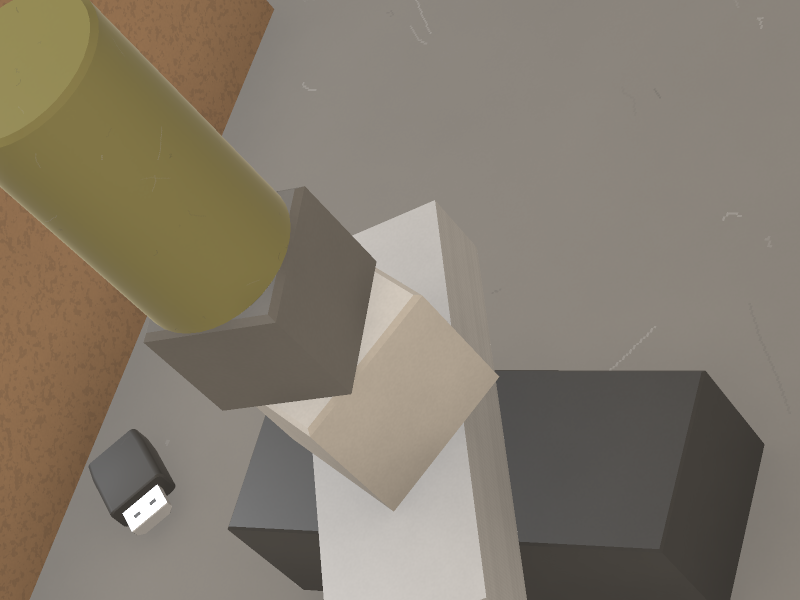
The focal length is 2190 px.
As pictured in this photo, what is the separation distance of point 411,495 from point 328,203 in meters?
0.185

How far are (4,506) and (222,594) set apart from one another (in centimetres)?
7.8

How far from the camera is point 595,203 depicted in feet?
2.119

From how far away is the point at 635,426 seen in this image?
1.788ft

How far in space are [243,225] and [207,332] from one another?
0.097 feet

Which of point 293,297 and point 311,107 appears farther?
point 311,107

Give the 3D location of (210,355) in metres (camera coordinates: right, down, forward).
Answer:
(-0.043, 0.013, 0.498)

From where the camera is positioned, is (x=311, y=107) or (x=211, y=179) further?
(x=311, y=107)

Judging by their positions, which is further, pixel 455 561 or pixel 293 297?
pixel 455 561

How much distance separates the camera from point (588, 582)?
1.820ft

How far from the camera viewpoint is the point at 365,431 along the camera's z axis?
0.518 metres

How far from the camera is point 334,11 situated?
75.0cm

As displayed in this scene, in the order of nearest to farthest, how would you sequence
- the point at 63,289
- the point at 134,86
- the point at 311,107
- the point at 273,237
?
the point at 134,86
the point at 273,237
the point at 63,289
the point at 311,107

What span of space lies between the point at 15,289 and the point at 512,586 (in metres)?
0.213

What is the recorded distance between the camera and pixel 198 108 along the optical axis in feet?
2.412

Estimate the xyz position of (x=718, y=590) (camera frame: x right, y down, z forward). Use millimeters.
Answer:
(80, 73, 548)

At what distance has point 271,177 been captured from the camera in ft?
2.369

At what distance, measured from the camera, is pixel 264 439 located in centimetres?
60.5

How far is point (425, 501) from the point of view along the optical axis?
53.4 cm

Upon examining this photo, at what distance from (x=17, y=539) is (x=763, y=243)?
0.244 m

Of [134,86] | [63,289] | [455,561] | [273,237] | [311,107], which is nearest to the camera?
[134,86]

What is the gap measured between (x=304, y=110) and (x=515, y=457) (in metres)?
0.210

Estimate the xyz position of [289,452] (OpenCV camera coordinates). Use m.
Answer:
(-0.030, 0.042, 0.598)
